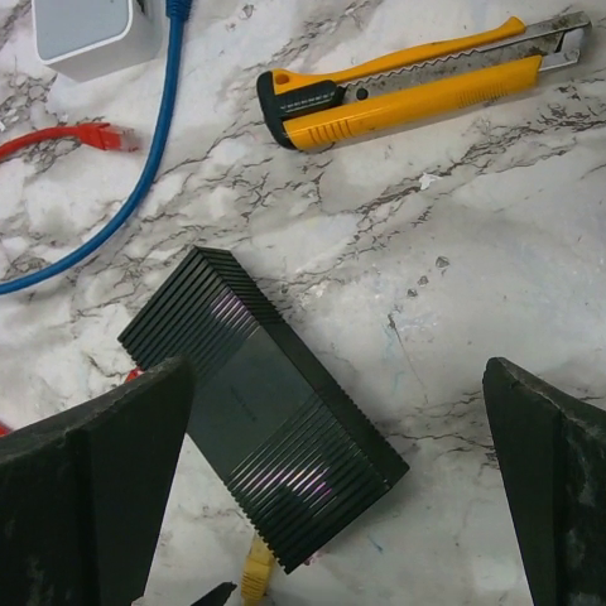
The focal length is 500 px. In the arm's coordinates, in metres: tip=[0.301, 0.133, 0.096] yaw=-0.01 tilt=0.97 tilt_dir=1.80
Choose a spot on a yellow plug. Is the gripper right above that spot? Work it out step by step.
Yellow plug: at (258, 568)
Where the gripper would land: (404, 359)
Gap right in the image ≈ -0.074 m
Gap up in the image ≈ -0.101 m
Image right, in the arm's axes = (cos(yaw), sin(yaw)) = (cos(-0.01), sin(-0.01)) = (1.000, -0.010)
Image up, in the arm's axes = (-sin(yaw), cos(yaw)) = (0.010, 1.000)
Move = gap right * image right + gap up * image up = -0.074 * (1.000, -0.010) + (-0.101) * (0.010, 1.000) = (-0.075, -0.100) m
Goal = tip + move = (0.301, 0.133) + (-0.075, -0.100) = (0.226, 0.033) m
Distance to move = sqrt((-0.075)^2 + (-0.100)^2) = 0.125 m
Lined up (within 0.02 m)? 0.125 >= 0.02, so no
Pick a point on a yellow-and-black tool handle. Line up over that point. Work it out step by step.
Yellow-and-black tool handle: at (306, 114)
Where the gripper would land: (404, 359)
Gap right in the image ≈ -0.037 m
Gap up in the image ≈ 0.113 m
Image right, in the arm's axes = (cos(yaw), sin(yaw)) = (cos(-0.01), sin(-0.01)) = (1.000, -0.010)
Image up, in the arm's axes = (-sin(yaw), cos(yaw)) = (0.010, 1.000)
Move = gap right * image right + gap up * image up = -0.037 * (1.000, -0.010) + 0.113 * (0.010, 1.000) = (-0.036, 0.113) m
Goal = tip + move = (0.301, 0.133) + (-0.036, 0.113) = (0.265, 0.246) m
Distance to move = sqrt((-0.036)^2 + 0.113^2) = 0.119 m
Lined up already (within 0.02 m)? 0.119 >= 0.02, so no
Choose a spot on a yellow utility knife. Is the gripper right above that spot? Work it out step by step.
Yellow utility knife: at (418, 82)
Where the gripper would land: (404, 359)
Gap right in the image ≈ 0.014 m
Gap up in the image ≈ 0.118 m
Image right, in the arm's axes = (cos(yaw), sin(yaw)) = (cos(-0.01), sin(-0.01)) = (1.000, -0.010)
Image up, in the arm's axes = (-sin(yaw), cos(yaw)) = (0.010, 1.000)
Move = gap right * image right + gap up * image up = 0.014 * (1.000, -0.010) + 0.118 * (0.010, 1.000) = (0.015, 0.118) m
Goal = tip + move = (0.301, 0.133) + (0.015, 0.118) = (0.316, 0.251) m
Distance to move = sqrt(0.015^2 + 0.118^2) = 0.119 m
Lined up (within 0.02 m)? 0.119 >= 0.02, so no
